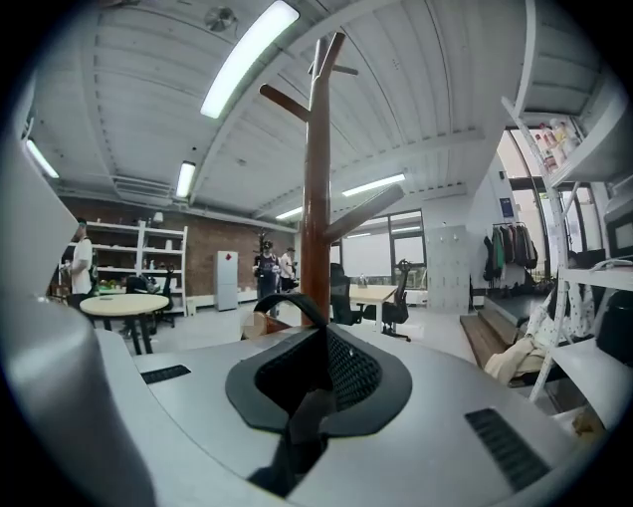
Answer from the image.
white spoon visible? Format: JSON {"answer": false}
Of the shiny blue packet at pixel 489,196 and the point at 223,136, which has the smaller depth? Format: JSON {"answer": null}
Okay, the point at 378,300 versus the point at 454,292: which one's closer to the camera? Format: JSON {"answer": "point at 378,300"}
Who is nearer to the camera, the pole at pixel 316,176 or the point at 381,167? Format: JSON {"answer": "pole at pixel 316,176"}
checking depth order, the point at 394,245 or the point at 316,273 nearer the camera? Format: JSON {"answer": "point at 316,273"}
